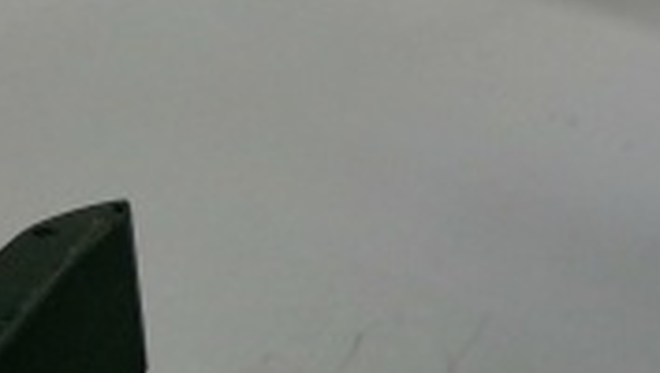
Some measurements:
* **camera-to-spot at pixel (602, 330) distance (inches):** 6.0
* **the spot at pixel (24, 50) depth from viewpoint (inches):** 8.5
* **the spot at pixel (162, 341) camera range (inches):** 6.2
